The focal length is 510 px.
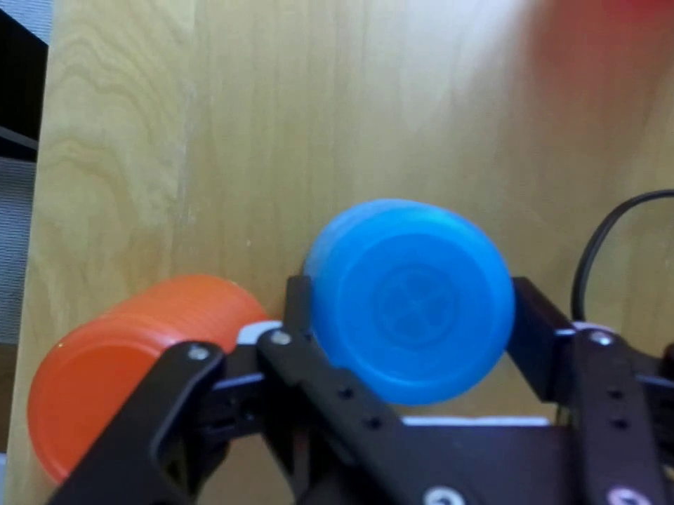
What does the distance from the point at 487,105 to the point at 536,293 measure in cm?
10.9

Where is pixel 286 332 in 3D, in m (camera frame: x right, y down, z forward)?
(-0.012, 0.019, 0.124)

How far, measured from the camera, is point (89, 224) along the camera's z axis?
0.747 feet

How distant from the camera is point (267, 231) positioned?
9.00 inches

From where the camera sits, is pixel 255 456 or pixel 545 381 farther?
pixel 255 456

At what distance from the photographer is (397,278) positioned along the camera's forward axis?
0.500ft

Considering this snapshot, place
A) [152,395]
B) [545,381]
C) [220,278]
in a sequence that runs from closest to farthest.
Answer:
[152,395], [545,381], [220,278]

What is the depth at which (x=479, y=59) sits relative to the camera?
0.229m

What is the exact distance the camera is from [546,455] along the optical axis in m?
0.090

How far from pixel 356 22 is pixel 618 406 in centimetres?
19.1

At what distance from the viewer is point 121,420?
9.1 centimetres

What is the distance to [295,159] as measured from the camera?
229mm

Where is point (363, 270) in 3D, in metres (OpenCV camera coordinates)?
(0.008, 0.005, 0.152)

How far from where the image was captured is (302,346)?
118 mm

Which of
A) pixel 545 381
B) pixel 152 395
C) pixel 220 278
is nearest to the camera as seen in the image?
pixel 152 395

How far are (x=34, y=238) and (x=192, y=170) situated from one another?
79 millimetres

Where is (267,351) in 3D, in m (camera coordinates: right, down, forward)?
(-0.016, 0.023, 0.116)

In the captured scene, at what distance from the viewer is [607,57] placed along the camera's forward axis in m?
0.229

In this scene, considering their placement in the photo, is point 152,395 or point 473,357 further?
point 473,357

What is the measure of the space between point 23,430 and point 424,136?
224 millimetres

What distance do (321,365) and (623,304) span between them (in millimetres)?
177

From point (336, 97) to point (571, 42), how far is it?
0.342ft

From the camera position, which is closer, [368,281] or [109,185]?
[368,281]
